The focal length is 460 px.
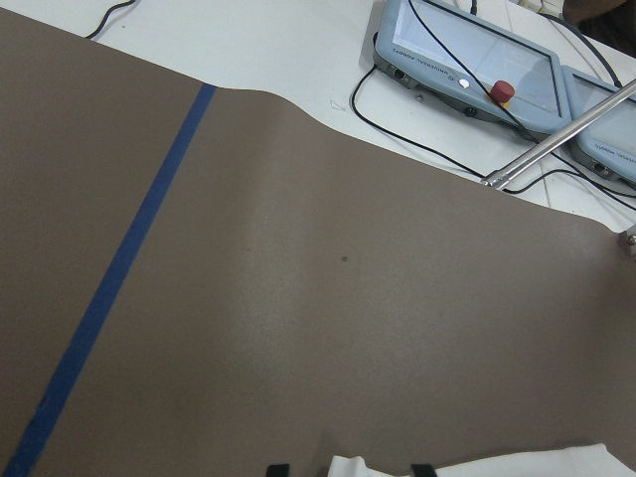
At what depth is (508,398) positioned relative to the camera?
0.901 ft

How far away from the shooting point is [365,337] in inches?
10.48

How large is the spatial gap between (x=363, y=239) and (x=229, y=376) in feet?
0.417

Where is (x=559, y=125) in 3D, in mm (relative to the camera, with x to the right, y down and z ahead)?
(328, -157, 628)

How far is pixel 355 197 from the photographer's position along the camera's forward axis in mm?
326

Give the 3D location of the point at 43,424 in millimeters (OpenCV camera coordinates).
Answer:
(-116, 77, 193)

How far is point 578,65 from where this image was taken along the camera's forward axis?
2.756ft

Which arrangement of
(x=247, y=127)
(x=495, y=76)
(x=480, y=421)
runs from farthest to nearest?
(x=495, y=76)
(x=247, y=127)
(x=480, y=421)

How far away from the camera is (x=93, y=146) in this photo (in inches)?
10.99

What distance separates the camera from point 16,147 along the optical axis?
26.2 centimetres

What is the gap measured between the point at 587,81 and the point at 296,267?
2.302 feet

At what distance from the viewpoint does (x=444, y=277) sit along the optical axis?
311 mm

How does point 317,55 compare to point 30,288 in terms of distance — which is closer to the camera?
point 30,288

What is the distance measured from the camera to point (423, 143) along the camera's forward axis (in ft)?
1.852

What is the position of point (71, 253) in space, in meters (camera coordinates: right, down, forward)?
(-0.127, 0.007, 0.238)

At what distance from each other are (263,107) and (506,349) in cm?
23.8

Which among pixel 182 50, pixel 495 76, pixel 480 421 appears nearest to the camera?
pixel 480 421

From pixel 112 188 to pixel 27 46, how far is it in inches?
5.16

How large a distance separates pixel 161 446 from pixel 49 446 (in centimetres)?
4.4

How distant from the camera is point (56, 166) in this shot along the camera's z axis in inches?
10.36

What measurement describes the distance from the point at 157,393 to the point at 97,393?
2.5 centimetres

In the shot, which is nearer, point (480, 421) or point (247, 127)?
point (480, 421)

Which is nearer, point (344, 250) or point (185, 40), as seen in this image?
point (344, 250)
